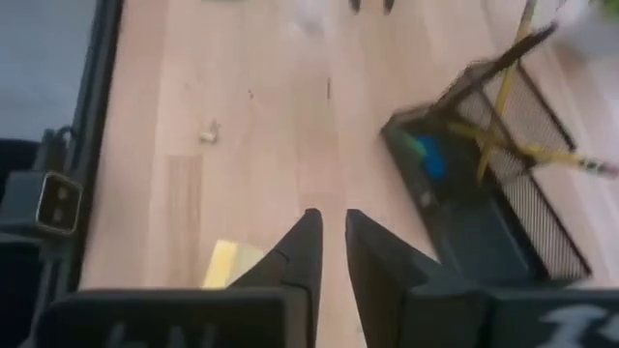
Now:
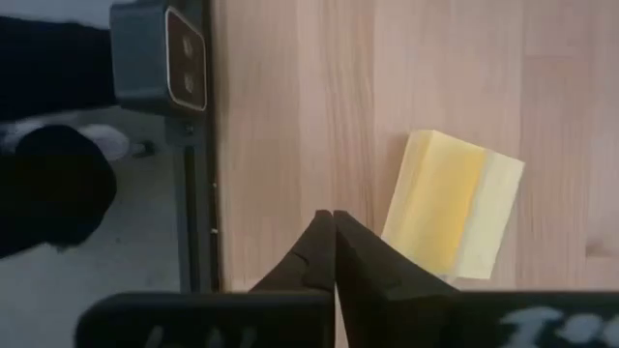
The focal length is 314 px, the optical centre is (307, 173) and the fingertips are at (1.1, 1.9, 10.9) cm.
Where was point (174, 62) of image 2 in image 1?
[47, 203]
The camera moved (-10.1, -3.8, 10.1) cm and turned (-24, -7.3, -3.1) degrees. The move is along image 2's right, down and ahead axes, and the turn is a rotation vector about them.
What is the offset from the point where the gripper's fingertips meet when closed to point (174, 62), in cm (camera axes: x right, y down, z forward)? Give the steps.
In image 1: (47, 203)
Lens distortion: small
Without the rotation = (47, 203) rotated by (24, 7.3, 3.1) degrees = (99, 58)
Shift in x = 99 − 174 = -75 px
Pixels from centre = 99 − 307 = -208 px
Depth = (focal length × move right − pixels from centre × move ahead) ÷ shift = (314 × (-10.1) − (-208) × 10.1) ÷ (-75) = (-3171.4 − (-2100.8)) ÷ (-75) = -1070.6 ÷ (-75) = 14.3 cm
Right of the camera = (x − centre x) × depth ÷ focal length = (174 − 307) × 14.3 ÷ 314 = -6.1 cm
Down from the camera = (y − centre y) × depth ÷ focal length = (62 − 173) × 14.3 ÷ 314 = -5.1 cm
Offset = (right, down, depth) − fingertips = (-6.1, -5.1, 14.3) − (1.1, 1.9, 10.9) = (-7.2, -7.0, 3.4) cm
Is that point where the fingertips would close? no
